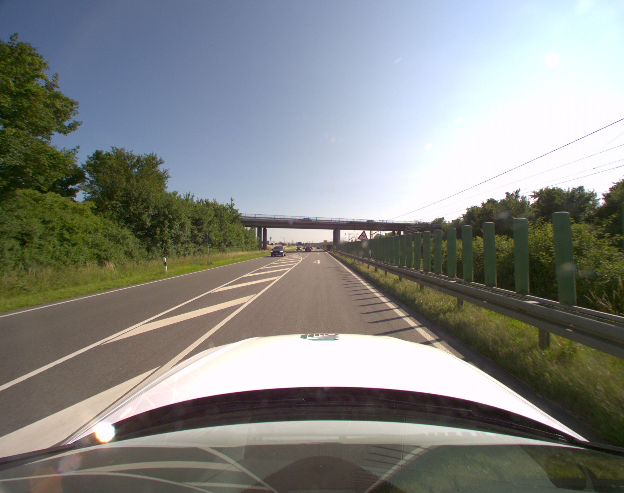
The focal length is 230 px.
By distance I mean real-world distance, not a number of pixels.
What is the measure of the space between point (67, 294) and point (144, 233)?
11.7 m

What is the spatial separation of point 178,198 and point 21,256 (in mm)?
15410

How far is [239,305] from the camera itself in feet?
20.2

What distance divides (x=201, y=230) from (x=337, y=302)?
72.8ft

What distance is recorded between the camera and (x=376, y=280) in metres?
9.57

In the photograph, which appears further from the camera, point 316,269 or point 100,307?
point 316,269

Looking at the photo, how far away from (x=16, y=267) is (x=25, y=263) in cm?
27

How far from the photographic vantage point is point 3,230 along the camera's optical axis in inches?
359

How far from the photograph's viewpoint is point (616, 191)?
105 feet

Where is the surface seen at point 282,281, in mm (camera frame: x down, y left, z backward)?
(1578, 1524, -10341)

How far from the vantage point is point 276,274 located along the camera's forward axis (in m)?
12.6

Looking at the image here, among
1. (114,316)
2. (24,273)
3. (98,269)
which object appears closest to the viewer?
(114,316)

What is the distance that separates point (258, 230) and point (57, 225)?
53527 mm

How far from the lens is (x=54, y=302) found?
22.5 ft

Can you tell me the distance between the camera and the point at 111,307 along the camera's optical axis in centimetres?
614

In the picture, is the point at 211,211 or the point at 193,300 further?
the point at 211,211

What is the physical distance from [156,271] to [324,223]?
53.1 metres

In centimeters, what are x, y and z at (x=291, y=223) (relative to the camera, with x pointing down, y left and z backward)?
(-564, 653, -6250)

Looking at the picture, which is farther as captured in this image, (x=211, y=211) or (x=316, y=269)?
(x=211, y=211)

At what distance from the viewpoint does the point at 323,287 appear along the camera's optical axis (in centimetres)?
851

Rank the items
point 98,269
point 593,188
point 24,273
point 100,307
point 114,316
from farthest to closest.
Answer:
point 593,188
point 98,269
point 24,273
point 100,307
point 114,316

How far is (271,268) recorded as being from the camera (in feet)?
53.6

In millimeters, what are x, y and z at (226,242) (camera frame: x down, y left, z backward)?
(-421, 13248, -34537)
